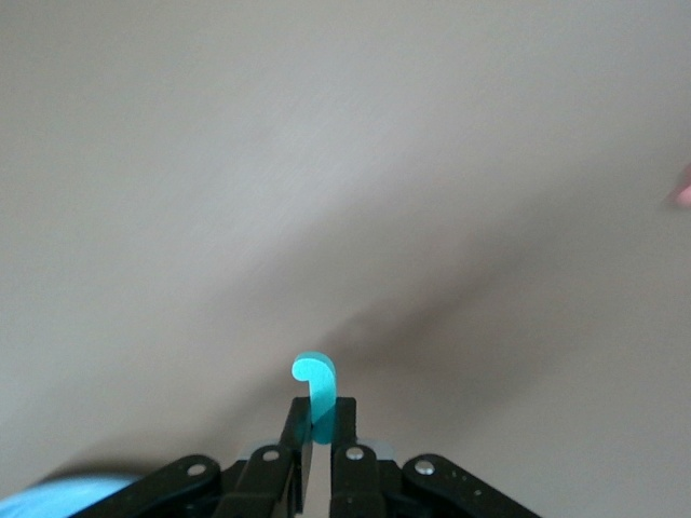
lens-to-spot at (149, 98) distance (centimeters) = 21.8
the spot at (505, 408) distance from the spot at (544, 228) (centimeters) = 10.5
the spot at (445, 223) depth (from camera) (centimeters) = 22.8
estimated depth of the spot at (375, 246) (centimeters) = 22.9
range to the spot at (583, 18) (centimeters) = 21.6
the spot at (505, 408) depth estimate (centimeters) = 24.0
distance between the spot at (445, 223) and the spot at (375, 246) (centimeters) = 4.0
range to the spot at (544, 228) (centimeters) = 22.9
